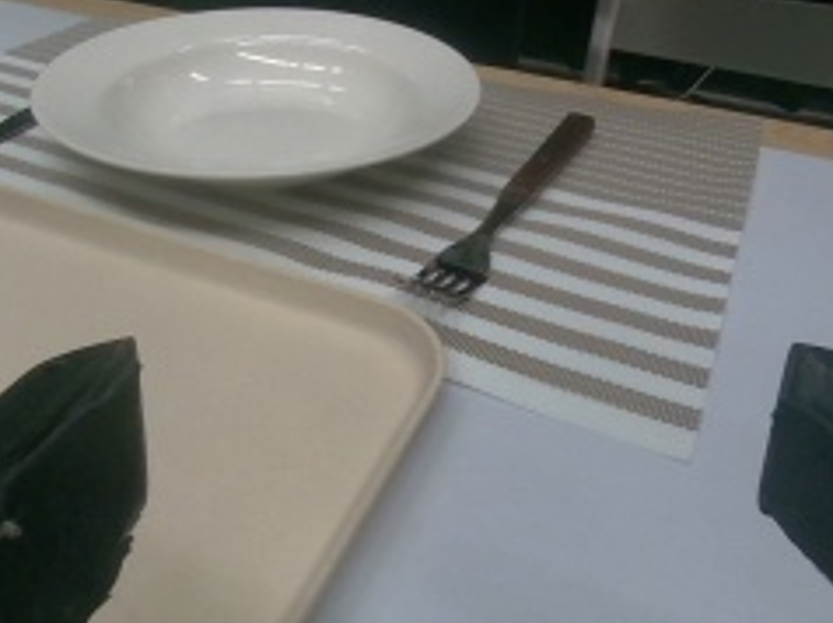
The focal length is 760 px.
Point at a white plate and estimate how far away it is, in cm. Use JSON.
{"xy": [267, 92], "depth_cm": 41.9}
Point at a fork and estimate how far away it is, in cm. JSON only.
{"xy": [446, 281], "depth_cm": 29.8}
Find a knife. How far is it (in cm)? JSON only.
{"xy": [8, 124], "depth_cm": 39.7}
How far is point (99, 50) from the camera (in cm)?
39.8
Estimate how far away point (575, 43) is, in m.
1.930
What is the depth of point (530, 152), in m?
0.394
